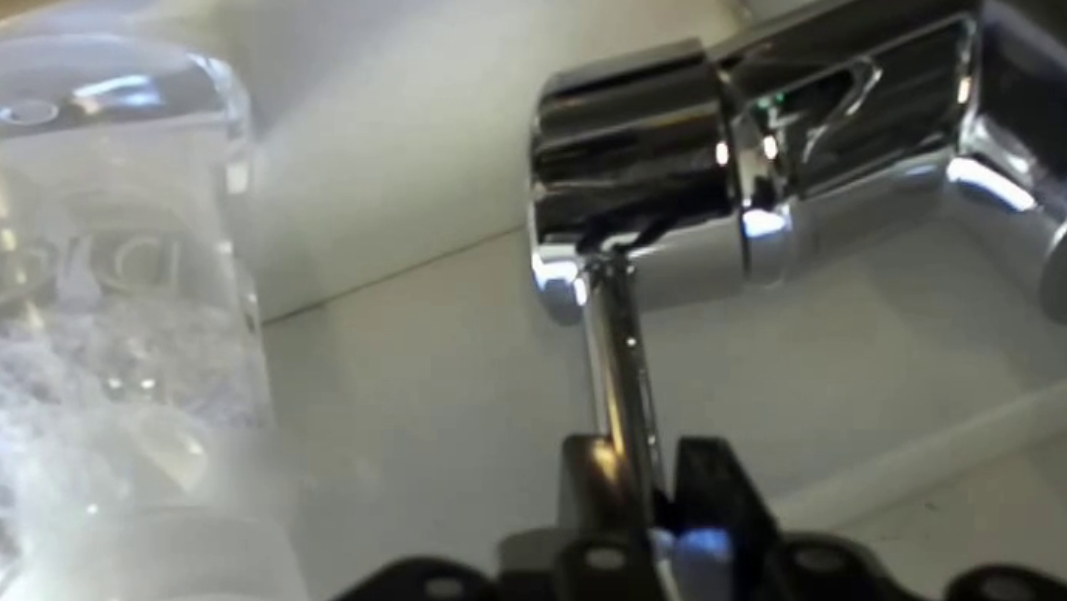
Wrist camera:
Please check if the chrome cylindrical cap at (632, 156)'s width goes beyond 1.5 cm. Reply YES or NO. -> YES
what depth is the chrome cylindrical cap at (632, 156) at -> 19.5 cm
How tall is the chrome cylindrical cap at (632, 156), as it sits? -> 8.2 cm
